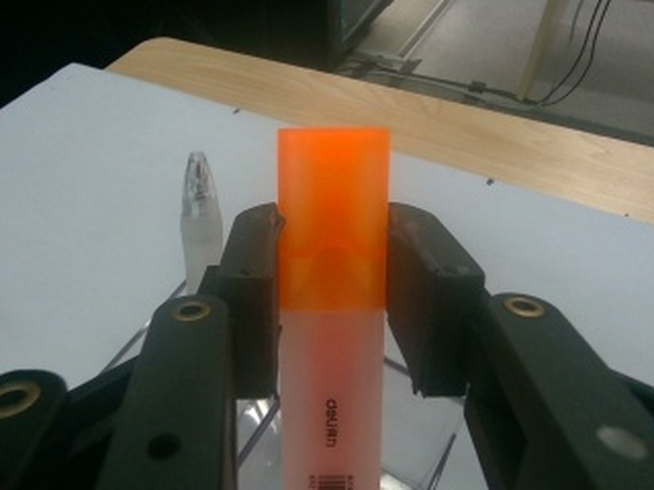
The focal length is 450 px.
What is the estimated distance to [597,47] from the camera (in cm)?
166.4

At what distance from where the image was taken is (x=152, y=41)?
47.7 cm

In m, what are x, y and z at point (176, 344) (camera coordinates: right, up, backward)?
(-0.022, -0.014, -0.063)

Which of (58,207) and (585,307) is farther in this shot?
(58,207)

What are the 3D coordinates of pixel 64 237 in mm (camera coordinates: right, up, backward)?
(-171, 5, -278)

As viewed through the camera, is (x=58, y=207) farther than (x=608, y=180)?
No

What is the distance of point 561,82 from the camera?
1.527m

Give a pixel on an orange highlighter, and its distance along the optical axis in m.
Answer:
(332, 297), 0.097 m

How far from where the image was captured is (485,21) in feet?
6.032

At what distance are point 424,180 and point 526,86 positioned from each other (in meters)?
1.386

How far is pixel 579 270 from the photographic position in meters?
0.249

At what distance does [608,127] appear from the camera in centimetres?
138.1

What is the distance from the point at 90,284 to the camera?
0.255 m

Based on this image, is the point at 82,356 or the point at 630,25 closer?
the point at 82,356

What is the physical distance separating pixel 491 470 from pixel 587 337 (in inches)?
7.29

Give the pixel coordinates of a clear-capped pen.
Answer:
(201, 209)

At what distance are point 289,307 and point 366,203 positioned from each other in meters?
0.028

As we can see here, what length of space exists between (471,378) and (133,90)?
0.392 meters

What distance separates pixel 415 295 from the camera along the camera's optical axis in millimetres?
83
